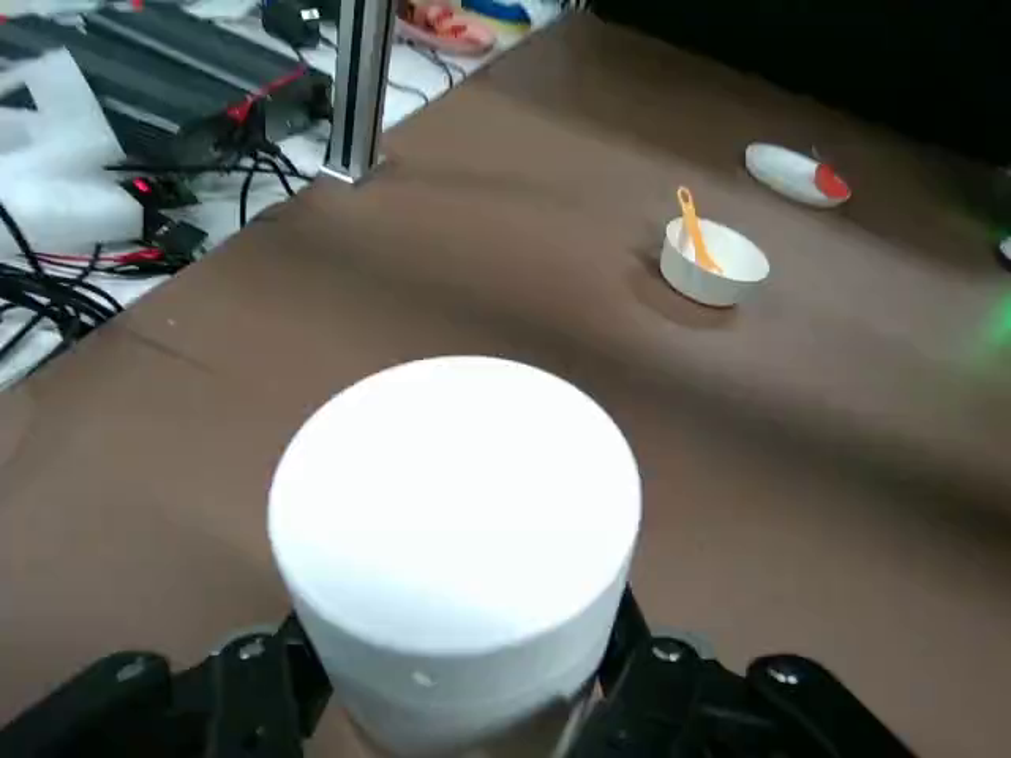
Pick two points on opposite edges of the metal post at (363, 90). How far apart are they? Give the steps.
Actual size ≈ 5.0 cm
Edges: (333, 87), (383, 92)
Size in pixels = sqrt((383 - 333)^2 + (92 - 87)^2) = 50 px
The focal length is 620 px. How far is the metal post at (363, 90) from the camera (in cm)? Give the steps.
Distance = focal length * actual size / size in pixels = 620 * 5.0 / 50 = 62.0 cm
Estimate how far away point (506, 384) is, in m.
0.11
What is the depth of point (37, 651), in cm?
28.5
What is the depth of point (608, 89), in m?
1.14
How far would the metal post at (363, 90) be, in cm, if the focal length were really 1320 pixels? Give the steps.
Distance = focal length * actual size / size in pixels = 1320 * 5.0 / 50 = 132.0 cm
